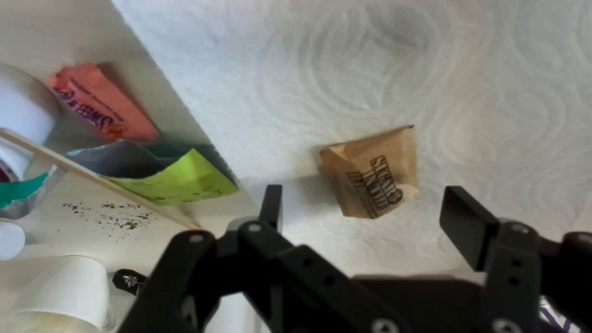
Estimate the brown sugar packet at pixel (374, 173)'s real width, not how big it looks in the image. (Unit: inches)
approx. 1.7 in

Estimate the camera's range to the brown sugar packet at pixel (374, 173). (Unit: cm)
approx. 16.3 cm

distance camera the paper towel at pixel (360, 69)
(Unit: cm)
approx. 13.7 cm

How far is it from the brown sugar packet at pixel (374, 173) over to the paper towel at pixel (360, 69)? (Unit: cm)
approx. 5.1 cm

